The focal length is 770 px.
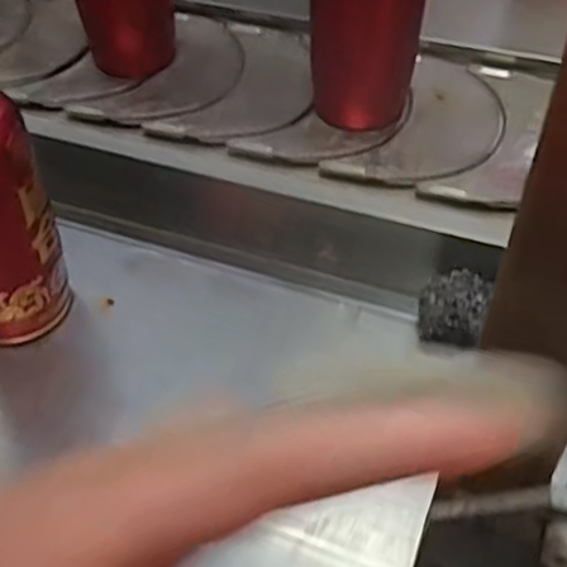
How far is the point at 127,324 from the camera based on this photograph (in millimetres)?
548

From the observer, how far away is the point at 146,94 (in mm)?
667

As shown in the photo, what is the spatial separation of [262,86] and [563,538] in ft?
1.544

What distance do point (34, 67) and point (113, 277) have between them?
0.866 feet

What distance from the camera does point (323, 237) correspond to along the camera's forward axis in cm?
58.3

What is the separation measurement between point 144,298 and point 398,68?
10.39 inches

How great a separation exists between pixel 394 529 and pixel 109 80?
1.586 ft

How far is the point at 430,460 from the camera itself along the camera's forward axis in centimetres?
14.2

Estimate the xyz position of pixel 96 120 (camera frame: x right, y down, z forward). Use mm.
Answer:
(-155, -135, 636)

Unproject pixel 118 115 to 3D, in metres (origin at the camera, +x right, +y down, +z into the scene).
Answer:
(-0.136, -0.138, 0.632)

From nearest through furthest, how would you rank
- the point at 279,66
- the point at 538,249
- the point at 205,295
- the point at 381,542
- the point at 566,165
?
the point at 566,165 → the point at 538,249 → the point at 381,542 → the point at 205,295 → the point at 279,66

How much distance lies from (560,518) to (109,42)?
0.523 m

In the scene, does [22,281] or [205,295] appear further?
[205,295]

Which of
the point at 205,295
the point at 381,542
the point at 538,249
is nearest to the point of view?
the point at 538,249

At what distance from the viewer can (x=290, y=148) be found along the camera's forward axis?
60.4cm

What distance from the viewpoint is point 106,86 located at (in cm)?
69.7

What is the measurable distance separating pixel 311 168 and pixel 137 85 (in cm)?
20.3

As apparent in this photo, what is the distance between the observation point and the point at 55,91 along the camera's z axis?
67.5cm

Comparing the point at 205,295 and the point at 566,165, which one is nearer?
the point at 566,165

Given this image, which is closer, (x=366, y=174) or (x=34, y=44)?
(x=366, y=174)

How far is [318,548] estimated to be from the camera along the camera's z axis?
41.6cm

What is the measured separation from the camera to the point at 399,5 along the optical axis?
0.573 meters

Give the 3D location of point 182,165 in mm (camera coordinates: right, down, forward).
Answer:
(-78, -91, 593)
